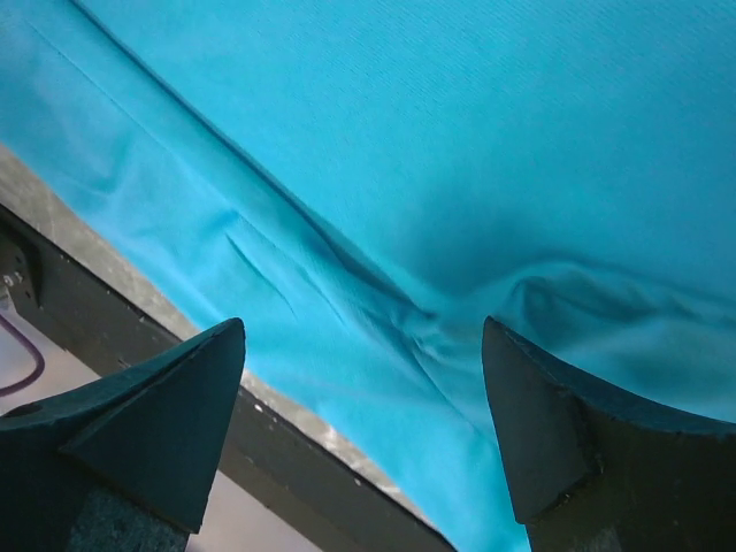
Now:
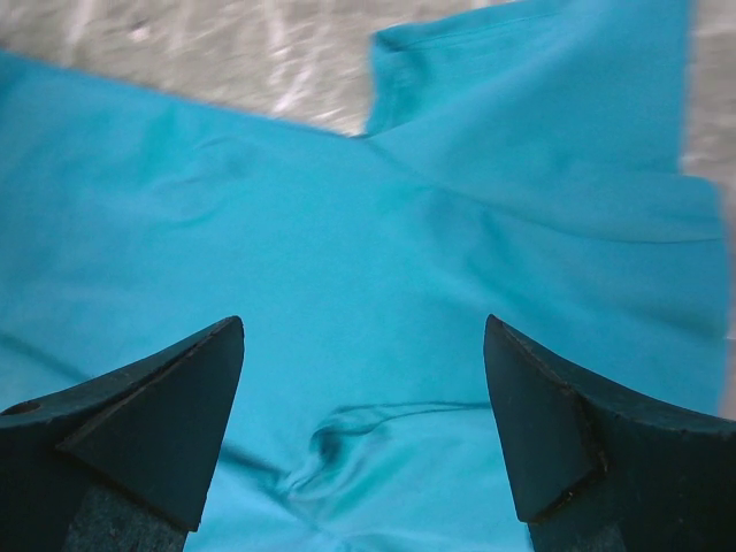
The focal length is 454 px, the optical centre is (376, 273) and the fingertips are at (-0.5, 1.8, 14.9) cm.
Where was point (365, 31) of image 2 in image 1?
out of view
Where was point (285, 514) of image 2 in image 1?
[414, 373]
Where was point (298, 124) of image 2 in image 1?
out of view
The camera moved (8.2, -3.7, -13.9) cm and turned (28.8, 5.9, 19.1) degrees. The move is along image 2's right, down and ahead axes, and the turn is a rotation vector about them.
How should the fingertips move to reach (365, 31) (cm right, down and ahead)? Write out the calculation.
In image 1: out of view, so can't triangulate
Estimated depth ~ 23.6 cm
Right of the camera = (x - centre x) * depth / focal length = (365 - 376) * 23.6 / 454 = -0.6 cm
Down from the camera = (y - centre y) * depth / focal length = (31 - 273) * 23.6 / 454 = -12.6 cm
Offset = (right, down, depth) - fingertips = (-0.6, -12.6, 23.6) - (-0.5, 1.8, 14.9) = (-0.1, -14.4, 8.7) cm
Is that point where the fingertips would close? no
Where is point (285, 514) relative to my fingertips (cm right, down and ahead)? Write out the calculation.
In image 1: (414, 373)
Lens distortion: small
Without the rotation = (414, 373) rotated by (-28.8, -5.9, -19.1) degrees = (455, 646)
Parallax in x = 455 - 285 = 170 px
Pixels from centre = 455 - 376 = 79 px
Depth = (focal length * move right - pixels from centre * move ahead) / parallax = (454 * 8.2 - 79 * (-13.9)) / 170 = (3722.8 - (-1098.1)) / 170 = 4820.9 / 170 = 28.4 cm
Right of the camera ~ -5.8 cm
Down from the camera ~ 15.3 cm
Offset = (right, down, depth) - fingertips = (-5.8, 15.3, 28.4) - (-0.5, 1.8, 14.9) = (-5.3, 13.5, 13.5) cm
Is that point where the fingertips would close? no
